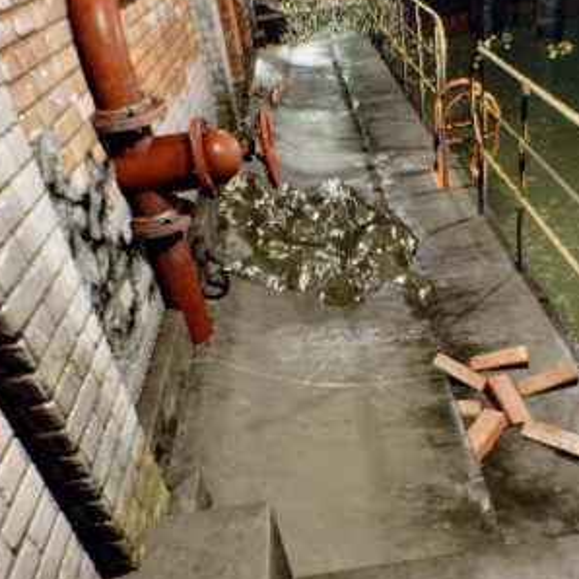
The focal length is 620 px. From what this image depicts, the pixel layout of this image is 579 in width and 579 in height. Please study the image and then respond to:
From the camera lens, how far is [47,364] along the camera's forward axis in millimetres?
1604

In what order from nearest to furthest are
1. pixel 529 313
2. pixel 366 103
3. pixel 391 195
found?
pixel 529 313, pixel 391 195, pixel 366 103

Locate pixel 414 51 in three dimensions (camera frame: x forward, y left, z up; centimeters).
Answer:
(1793, -361, 663)

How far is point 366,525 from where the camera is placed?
257 cm

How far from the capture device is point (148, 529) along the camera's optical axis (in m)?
2.08

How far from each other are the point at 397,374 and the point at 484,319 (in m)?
0.88

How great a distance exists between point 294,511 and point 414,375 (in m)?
1.17

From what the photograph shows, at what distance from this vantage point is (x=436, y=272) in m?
4.57

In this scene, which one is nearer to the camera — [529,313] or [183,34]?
[529,313]

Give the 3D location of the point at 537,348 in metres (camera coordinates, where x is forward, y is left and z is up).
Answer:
(3.61, -1.50, -0.37)

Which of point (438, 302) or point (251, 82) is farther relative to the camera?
point (251, 82)

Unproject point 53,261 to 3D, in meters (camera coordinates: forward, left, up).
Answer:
(1.74, 0.62, 0.07)

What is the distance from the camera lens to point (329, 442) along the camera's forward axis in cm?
301

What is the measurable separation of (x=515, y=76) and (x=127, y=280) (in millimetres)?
2680

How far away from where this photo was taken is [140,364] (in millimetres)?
2854

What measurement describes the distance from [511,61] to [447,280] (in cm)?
1591

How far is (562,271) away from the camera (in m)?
14.0

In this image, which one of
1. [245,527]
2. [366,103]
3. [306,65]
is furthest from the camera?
[306,65]

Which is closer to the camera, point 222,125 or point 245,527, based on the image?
point 245,527

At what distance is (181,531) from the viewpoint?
2042mm

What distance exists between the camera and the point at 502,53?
16.8 metres

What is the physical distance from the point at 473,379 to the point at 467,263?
1.42 metres

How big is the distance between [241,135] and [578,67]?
15.6m
